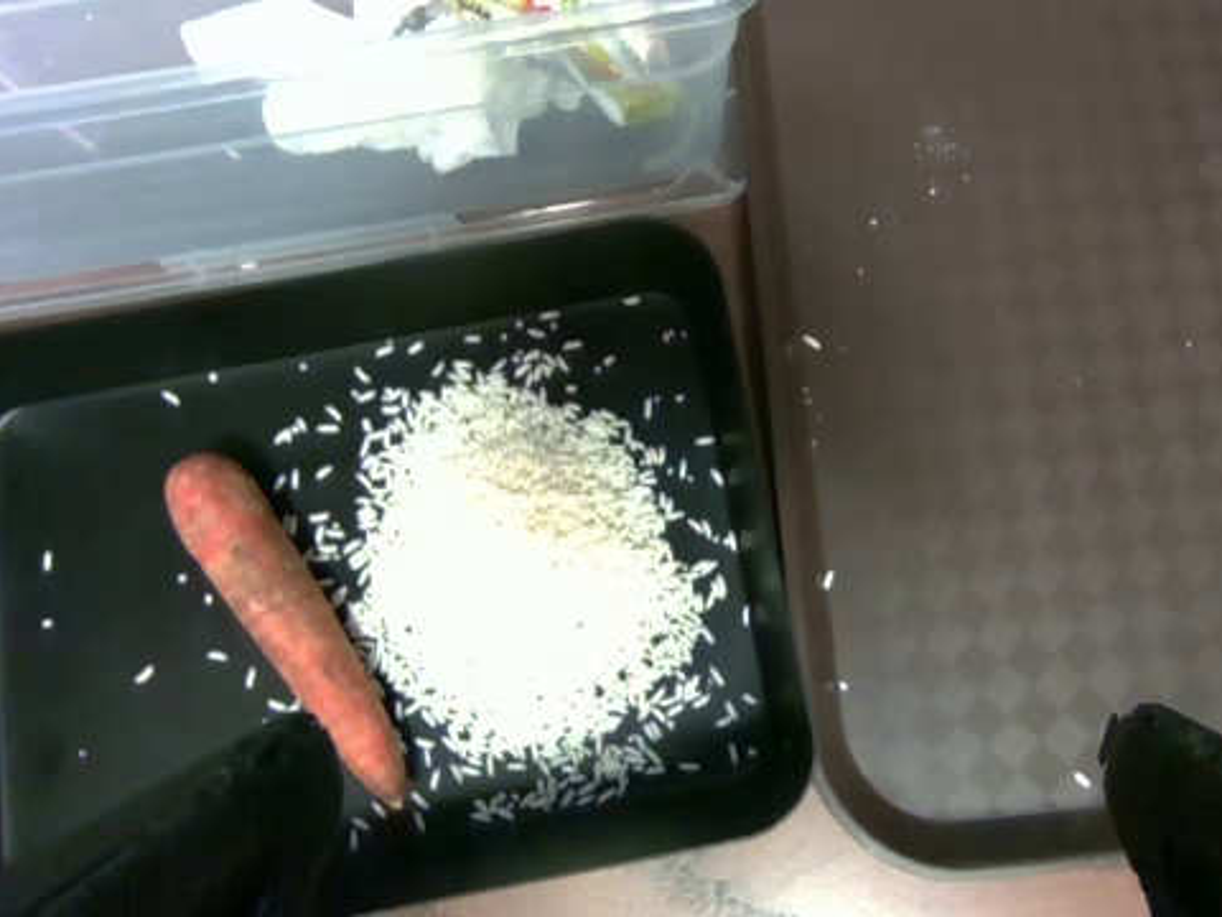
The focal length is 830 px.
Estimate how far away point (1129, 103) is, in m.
0.31
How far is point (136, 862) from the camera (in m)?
0.06
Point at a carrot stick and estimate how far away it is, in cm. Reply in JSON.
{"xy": [281, 625], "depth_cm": 25.0}
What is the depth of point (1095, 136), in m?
0.31
